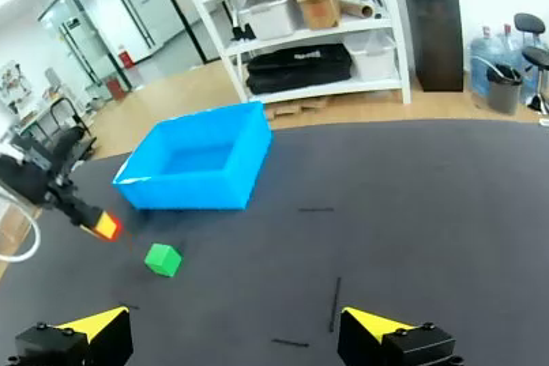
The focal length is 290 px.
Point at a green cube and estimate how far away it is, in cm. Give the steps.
Position in the image: (162, 260)
Endpoints: (147, 251), (179, 267)
Size in pixels = √((179 - 147)² + (267 - 251)²) = 36 px
Actual size ≈ 4.7 cm
Distance = focal length · actual size / size in pixels = 290 · 4.7 / 36 = 37.9 cm
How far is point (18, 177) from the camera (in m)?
0.25
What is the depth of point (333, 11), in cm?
121.3
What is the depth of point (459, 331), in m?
0.19
